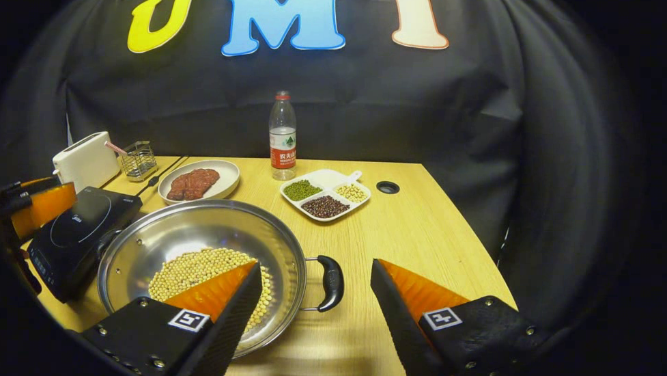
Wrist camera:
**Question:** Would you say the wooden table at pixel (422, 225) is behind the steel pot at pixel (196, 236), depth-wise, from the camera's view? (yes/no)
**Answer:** Yes

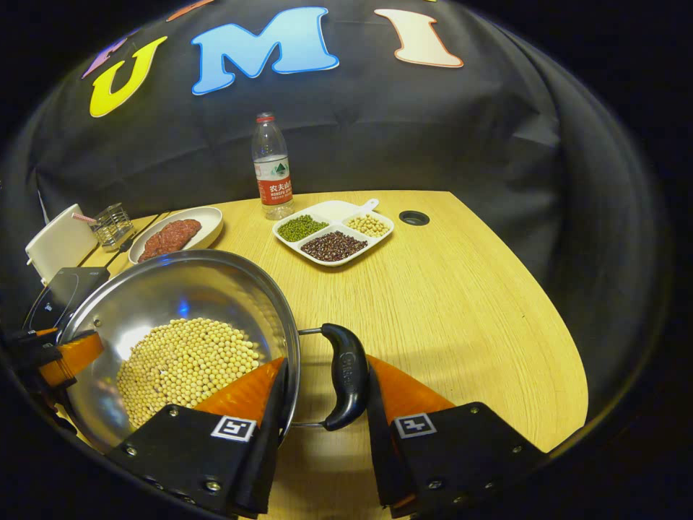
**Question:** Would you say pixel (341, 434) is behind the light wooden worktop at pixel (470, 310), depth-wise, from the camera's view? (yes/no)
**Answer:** No

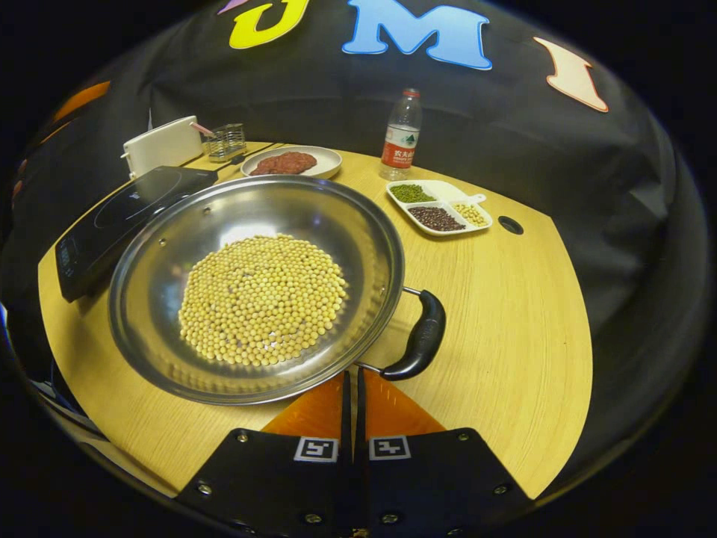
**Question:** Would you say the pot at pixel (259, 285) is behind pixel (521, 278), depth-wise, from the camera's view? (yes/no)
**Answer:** No

